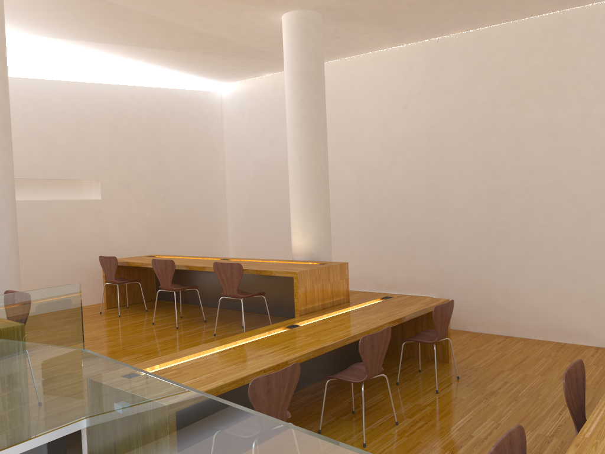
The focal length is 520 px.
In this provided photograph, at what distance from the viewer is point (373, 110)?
269 inches

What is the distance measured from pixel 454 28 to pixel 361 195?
2316 millimetres

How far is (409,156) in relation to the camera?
6.53 meters

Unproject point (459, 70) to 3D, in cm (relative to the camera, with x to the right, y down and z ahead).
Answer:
(182, -182, 606)

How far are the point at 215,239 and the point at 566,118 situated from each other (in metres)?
5.36

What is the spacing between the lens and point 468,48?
5.99m

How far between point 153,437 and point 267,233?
5.78 m

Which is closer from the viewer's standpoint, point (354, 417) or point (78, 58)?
point (354, 417)

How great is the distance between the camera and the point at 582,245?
17.5ft

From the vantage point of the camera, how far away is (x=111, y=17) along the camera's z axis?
216 inches

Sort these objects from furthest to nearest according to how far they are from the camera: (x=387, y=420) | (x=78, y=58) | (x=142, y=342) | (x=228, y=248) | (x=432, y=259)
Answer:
1. (x=228, y=248)
2. (x=78, y=58)
3. (x=432, y=259)
4. (x=142, y=342)
5. (x=387, y=420)

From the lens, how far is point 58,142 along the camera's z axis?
21.6 feet

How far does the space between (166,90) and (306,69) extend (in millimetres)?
3254

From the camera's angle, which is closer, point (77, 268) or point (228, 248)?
point (77, 268)

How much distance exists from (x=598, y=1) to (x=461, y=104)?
5.32 feet

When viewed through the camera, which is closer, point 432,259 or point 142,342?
point 142,342

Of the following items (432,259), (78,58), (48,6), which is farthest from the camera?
(78,58)

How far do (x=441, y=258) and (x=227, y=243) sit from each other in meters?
3.78

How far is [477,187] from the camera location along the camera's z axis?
19.7ft

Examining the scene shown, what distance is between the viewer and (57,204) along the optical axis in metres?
6.55

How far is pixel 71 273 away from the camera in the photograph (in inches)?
263

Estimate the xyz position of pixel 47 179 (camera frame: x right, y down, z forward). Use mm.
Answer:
(-3177, -593, 6529)

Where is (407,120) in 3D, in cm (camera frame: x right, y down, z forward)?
(131, -132, 652)
